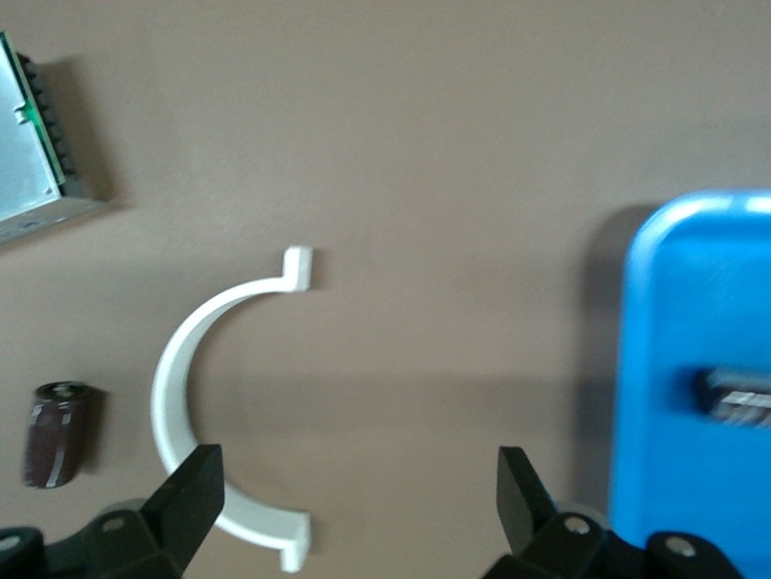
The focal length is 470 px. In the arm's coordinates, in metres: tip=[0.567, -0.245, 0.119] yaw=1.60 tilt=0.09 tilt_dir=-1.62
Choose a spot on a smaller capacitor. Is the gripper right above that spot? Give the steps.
Smaller capacitor: pixel (60, 409)
Where the gripper would land: (390, 378)
Gap right in the image ≈ -0.205 m
Gap up in the image ≈ -0.015 m
Image right, in the arm's axes = (cos(yaw), sin(yaw)) = (cos(1.60), sin(1.60)) = (-0.029, 1.000)
Image up, in the arm's axes = (-sin(yaw), cos(yaw)) = (-1.000, -0.029)
Move = gap right · image right + gap up · image up = -0.205 · (-0.029, 1.000) + (-0.015) · (-1.000, -0.029) = (0.021, -0.205) m
New position = tip + move = (0.567, -0.245) + (0.021, -0.205) = (0.588, -0.450) m
Distance to move = √(0.021² + (-0.205)²) = 0.206 m
Lined up (within 0.02 m)? 0.206 ≥ 0.02, so no
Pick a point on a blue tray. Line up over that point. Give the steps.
Blue tray: pixel (692, 473)
Where the gripper would land: (390, 378)
Gap right in the image ≈ 0.180 m
Gap up in the image ≈ -0.057 m
Image right, in the arm's axes = (cos(yaw), sin(yaw)) = (cos(1.60), sin(1.60)) = (-0.029, 1.000)
Image up, in the arm's axes = (-sin(yaw), cos(yaw)) = (-1.000, -0.029)
Move = gap right · image right + gap up · image up = 0.180 · (-0.029, 1.000) + (-0.057) · (-1.000, -0.029) = (0.052, 0.182) m
New position = tip + move = (0.567, -0.245) + (0.052, 0.182) = (0.619, -0.063) m
Distance to move = √(0.052² + 0.182²) = 0.189 m
Already lined up (within 0.02 m)? 0.189 ≥ 0.02, so no
